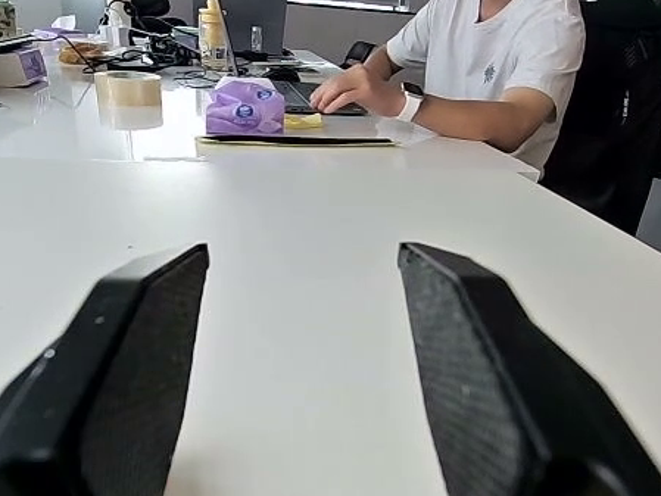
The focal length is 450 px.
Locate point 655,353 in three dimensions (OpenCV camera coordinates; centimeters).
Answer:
(20.1, 6.5, 28.4)

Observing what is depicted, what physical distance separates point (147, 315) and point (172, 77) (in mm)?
1093

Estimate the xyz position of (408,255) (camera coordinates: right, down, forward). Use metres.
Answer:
(0.018, 0.002, 0.103)

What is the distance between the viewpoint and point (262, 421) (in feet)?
0.70

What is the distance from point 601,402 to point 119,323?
65 mm

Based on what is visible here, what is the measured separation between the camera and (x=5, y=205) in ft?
1.26

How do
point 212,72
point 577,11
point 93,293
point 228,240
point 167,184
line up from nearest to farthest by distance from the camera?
point 93,293 → point 228,240 → point 167,184 → point 577,11 → point 212,72

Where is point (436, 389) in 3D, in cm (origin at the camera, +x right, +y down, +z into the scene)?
(1.9, 2.5, 8.1)

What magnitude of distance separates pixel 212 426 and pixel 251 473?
31 mm

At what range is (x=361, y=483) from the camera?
0.19 metres

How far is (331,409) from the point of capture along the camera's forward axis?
22.2 cm

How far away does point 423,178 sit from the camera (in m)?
0.54

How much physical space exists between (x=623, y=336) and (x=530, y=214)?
0.647 feet

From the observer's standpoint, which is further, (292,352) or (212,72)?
(212,72)

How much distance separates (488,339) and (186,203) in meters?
0.39

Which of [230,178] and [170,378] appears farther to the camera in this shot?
[230,178]

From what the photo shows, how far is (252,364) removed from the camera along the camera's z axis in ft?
0.81

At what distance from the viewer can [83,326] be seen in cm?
6.4

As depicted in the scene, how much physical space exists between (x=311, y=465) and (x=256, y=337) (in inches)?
3.43

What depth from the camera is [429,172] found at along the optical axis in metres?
0.57

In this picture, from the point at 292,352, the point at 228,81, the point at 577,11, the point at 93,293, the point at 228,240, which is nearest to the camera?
the point at 93,293

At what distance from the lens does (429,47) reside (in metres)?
1.00

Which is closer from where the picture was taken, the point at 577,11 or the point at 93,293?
the point at 93,293
